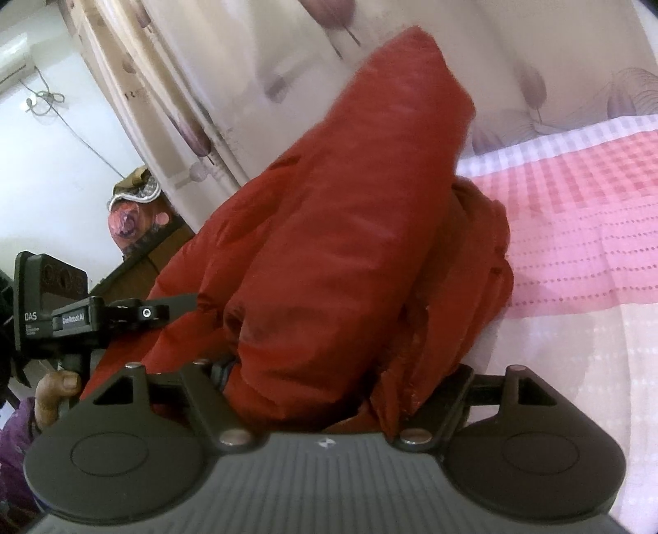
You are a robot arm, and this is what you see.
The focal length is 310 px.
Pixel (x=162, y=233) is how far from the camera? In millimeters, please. 1040 millimeters
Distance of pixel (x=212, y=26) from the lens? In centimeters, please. 49.4 centimeters
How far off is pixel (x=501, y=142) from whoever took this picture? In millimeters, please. 397 millimeters
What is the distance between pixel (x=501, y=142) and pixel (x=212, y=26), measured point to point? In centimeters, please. 66.5 centimeters
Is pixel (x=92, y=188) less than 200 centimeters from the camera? Yes
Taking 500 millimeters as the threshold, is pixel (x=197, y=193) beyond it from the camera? Yes
